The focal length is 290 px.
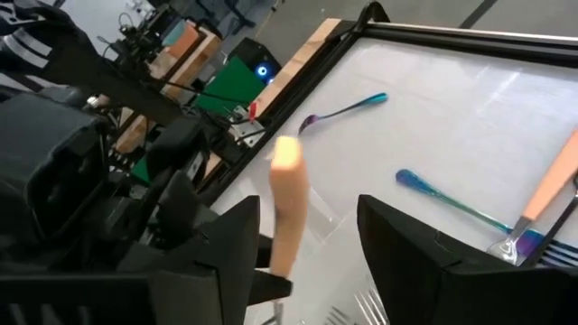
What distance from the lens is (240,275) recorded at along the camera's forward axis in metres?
0.075

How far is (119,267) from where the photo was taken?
0.127 metres

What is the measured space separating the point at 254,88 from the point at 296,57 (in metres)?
0.976

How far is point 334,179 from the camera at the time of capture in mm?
455

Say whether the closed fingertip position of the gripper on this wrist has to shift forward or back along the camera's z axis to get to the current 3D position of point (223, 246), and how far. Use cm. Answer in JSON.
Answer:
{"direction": "back", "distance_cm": 4.3}

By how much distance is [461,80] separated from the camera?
1.317 feet

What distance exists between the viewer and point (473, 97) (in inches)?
14.75

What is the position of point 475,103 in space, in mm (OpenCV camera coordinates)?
(236, -73, 369)

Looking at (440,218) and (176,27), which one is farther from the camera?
(176,27)

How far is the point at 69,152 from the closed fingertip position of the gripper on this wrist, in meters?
0.105

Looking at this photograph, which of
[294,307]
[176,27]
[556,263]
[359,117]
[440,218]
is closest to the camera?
[556,263]

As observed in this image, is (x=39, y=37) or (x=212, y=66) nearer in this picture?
(x=39, y=37)

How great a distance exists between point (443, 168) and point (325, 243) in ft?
0.583

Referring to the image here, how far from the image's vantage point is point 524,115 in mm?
323

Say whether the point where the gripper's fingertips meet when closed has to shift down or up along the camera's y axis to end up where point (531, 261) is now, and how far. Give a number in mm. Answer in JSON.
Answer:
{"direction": "down", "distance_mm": 68}

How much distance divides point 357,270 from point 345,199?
0.101 m

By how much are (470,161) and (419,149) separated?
0.065 m

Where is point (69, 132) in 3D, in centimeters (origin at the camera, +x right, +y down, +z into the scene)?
(-9.1, -1.2, 12.2)

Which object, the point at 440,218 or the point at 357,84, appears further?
the point at 357,84

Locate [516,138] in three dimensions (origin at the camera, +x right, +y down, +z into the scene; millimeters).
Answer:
(247, -25, 316)

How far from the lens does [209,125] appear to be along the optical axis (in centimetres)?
56.8

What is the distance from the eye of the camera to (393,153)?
0.409 m

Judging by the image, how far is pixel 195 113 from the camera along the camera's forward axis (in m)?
0.545

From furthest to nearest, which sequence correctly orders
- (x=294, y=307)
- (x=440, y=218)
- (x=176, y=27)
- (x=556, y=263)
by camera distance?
1. (x=176, y=27)
2. (x=294, y=307)
3. (x=440, y=218)
4. (x=556, y=263)

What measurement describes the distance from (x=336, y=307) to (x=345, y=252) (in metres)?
0.066

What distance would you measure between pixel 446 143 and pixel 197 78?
154.8cm

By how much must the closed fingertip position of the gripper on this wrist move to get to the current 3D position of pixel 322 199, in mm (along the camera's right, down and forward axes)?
(42, 38, 339)
